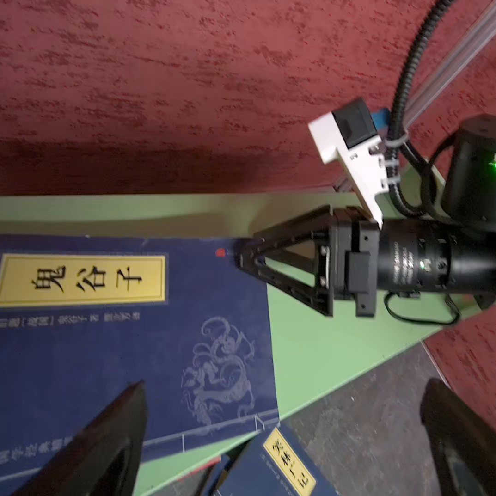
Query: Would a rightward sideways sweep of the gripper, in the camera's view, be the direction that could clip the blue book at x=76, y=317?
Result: No
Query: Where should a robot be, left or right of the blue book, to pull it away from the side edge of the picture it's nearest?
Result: Right
